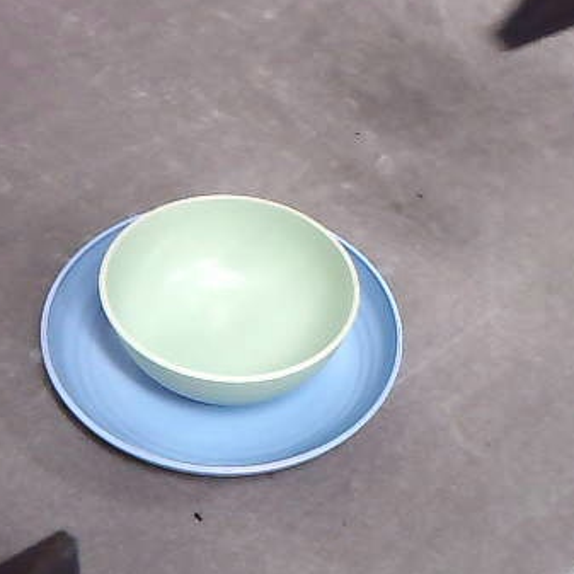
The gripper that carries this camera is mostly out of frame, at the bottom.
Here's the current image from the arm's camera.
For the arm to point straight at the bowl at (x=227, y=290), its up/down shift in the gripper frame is 5.1 centimeters down.
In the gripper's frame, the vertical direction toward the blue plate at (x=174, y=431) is down.
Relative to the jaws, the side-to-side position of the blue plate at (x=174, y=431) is 10.4 centimeters to the left.
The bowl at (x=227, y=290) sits 36.1 centimeters from the gripper's fingertips.
